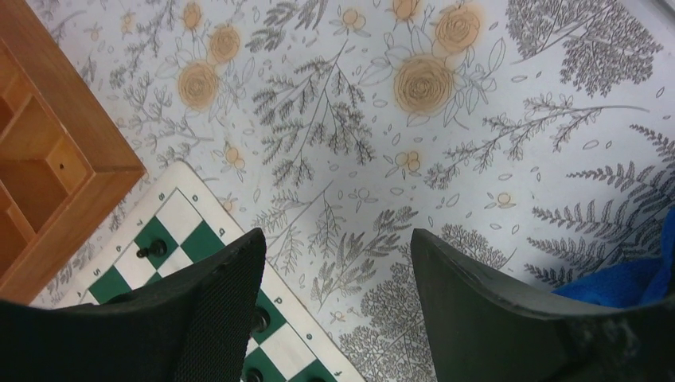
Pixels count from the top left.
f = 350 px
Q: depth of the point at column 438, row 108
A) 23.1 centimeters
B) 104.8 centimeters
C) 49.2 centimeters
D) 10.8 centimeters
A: A)
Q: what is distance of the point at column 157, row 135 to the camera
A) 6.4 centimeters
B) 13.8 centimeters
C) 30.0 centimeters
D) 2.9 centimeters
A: C)
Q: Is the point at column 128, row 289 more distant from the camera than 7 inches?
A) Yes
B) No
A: A)
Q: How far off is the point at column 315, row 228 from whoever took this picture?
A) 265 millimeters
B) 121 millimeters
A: A)
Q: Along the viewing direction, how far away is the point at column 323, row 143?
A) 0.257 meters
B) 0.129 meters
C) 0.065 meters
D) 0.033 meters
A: A)
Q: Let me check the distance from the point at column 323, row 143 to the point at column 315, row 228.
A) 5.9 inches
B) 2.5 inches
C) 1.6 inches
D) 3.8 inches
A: B)
